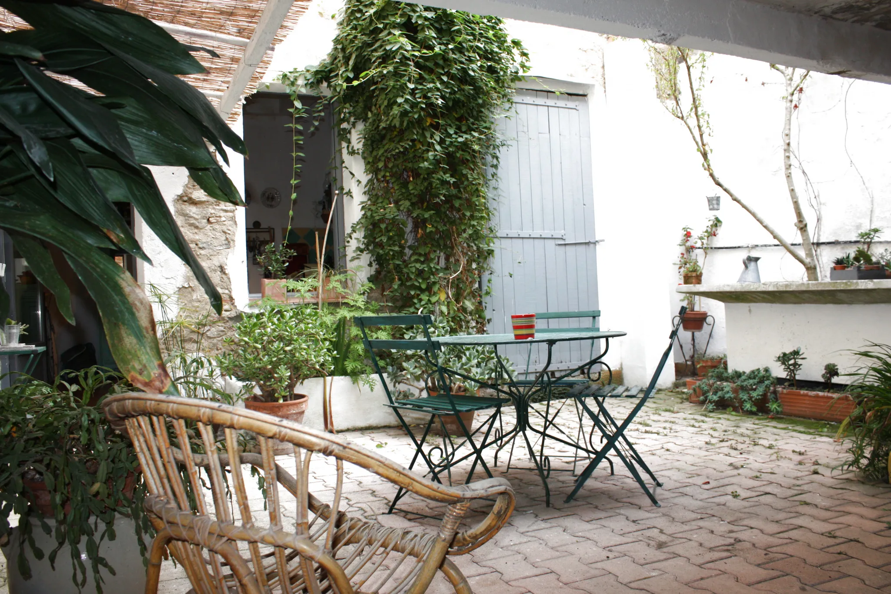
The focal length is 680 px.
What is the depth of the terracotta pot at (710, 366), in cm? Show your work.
Edge pixels: (696, 369), (725, 364)
Physical size: about 30.7 cm
Apparent size = sqrt((725 - 696)^2 + (369 - 364)^2) = 29 px
Distance from the camera = focal length * physical size / apparent size = 680 * 30.7 / 29 = 719.9 cm
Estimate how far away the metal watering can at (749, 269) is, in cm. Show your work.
Edge pixels: (749, 255), (748, 282)
Physical size: about 24.9 cm
Apparent size = sqrt((749 - 748)^2 + (282 - 255)^2) = 27 px
Distance from the camera = focal length * physical size / apparent size = 680 * 24.9 / 27 = 627.1 cm
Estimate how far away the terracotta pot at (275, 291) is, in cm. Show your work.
Edge pixels: (260, 289), (286, 289)
Physical size: about 20.7 cm
Apparent size = 286 - 260 = 26 px
Distance from the camera = focal length * physical size / apparent size = 680 * 20.7 / 26 = 541.4 cm
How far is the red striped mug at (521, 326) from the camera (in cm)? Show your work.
Edge pixels: (523, 314), (523, 339)
Physical size: about 12.4 cm
Apparent size = 339 - 314 = 25 px
Distance from the camera = focal length * physical size / apparent size = 680 * 12.4 / 25 = 337.3 cm
